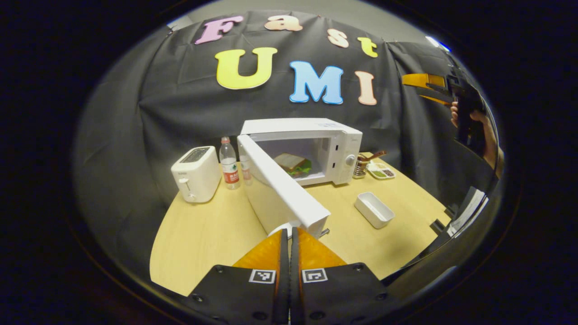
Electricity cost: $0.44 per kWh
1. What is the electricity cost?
$0.44 per kWh
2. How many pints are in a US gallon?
8 pints
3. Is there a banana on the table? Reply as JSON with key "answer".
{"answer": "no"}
4. Which one's further back, the toaster at 196,174 or the snack dish at 382,170? Answer in a sentence.
It's the snack dish.
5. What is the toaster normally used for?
Toasting bread
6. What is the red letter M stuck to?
The M is blue; it's on black fabric
